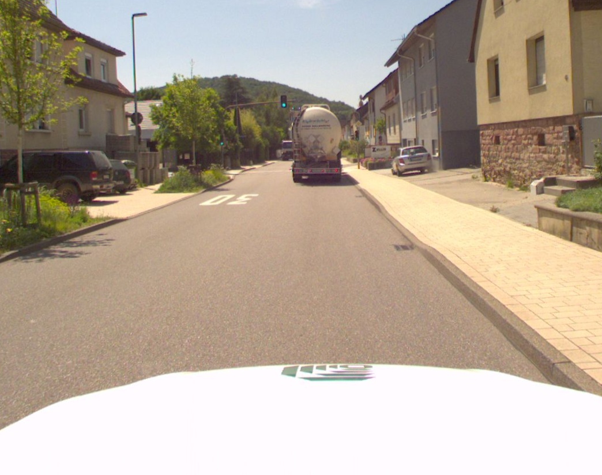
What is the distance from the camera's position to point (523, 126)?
52.0 feet

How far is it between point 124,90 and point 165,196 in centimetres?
1479

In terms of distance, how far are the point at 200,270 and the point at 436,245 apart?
349 cm

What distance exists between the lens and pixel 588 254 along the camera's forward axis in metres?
6.82

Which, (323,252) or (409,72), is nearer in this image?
(323,252)

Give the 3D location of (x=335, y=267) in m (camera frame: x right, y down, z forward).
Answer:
(0.48, 0.37, 7.60)

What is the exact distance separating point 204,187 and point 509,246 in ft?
59.6

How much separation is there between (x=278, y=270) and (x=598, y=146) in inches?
327

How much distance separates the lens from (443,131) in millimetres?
27294

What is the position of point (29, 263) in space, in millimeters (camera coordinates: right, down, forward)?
(-4107, 340, 8801)

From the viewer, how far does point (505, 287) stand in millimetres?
5729

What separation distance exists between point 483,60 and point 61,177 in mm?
14752

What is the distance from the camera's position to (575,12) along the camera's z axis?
1211 centimetres

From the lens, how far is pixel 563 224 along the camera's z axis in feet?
26.3

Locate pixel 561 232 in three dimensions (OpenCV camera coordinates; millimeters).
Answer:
(3822, -89, 8110)

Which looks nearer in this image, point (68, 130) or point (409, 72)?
point (68, 130)

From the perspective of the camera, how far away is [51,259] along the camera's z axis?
9.13 m

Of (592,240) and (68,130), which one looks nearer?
(592,240)

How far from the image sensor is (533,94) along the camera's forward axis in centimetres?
1477

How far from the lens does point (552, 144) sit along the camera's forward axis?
46.1 feet

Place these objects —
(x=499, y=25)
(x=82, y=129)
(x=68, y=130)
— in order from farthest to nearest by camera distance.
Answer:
(x=82, y=129)
(x=68, y=130)
(x=499, y=25)

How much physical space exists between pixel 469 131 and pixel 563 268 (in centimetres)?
2239

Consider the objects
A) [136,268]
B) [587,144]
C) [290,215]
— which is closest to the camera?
[136,268]
